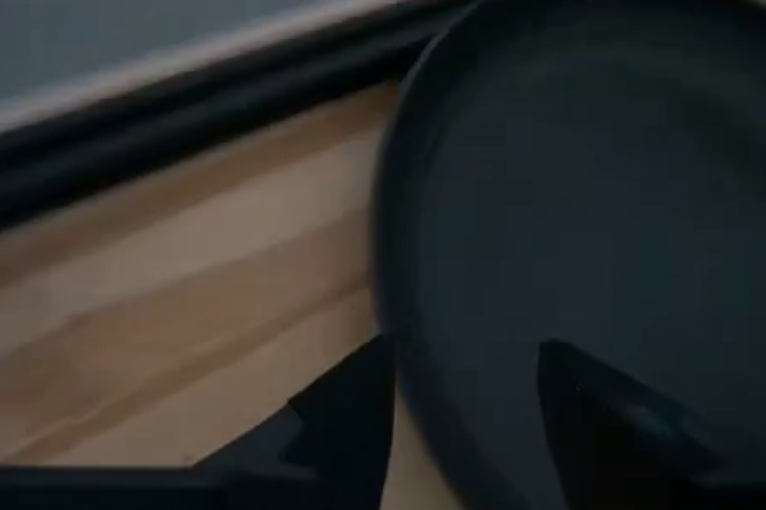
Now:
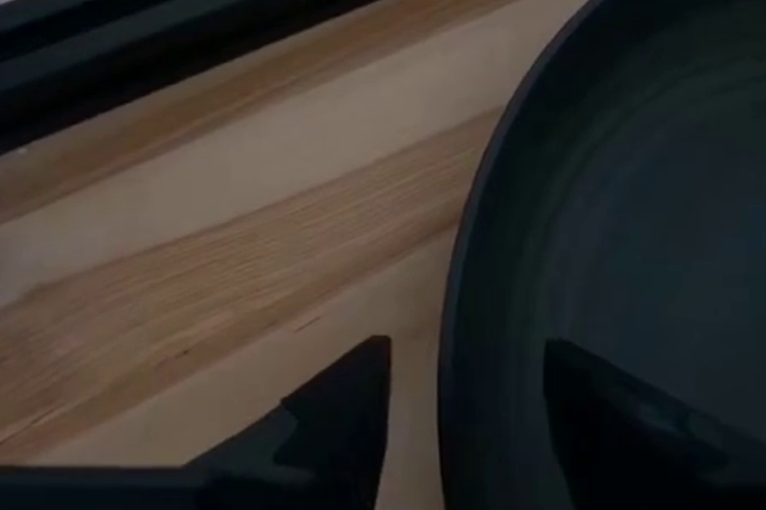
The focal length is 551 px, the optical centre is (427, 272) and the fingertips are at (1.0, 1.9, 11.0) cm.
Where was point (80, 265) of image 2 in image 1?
[106, 301]
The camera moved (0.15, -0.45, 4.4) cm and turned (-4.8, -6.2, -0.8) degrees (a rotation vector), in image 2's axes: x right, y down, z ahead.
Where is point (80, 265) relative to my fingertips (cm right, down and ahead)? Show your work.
Match in image 1: (106, 301)
Lens distortion: small
With the camera's turn undone = (106, 301) rotated by (4.8, 6.2, 0.8) degrees = (182, 251)
Parallax in x = 182 - 80 = 102 px
Pixels from centre = 182 - 427 = -245 px
Depth = (focal length · move right - pixels from centre · move ahead) / parallax = (551 · 0.15 - (-245) · 4.4) / 102 = (82.65 - (-1078)) / 102 = 1160.65 / 102 = 11.4 cm
Right of the camera = (x - centre x) · depth / focal length = (80 - 427) · 11.4 / 551 = -7.2 cm
Down from the camera = (y - centre y) · depth / focal length = (265 - 272) · 11.4 / 551 = -0.1 cm
Offset = (right, down, depth) - fingertips = (-7.2, -0.1, 11.4) - (1.0, 1.9, 11.0) = (-8.2, -2.0, 0.4) cm
Between the fingers? no
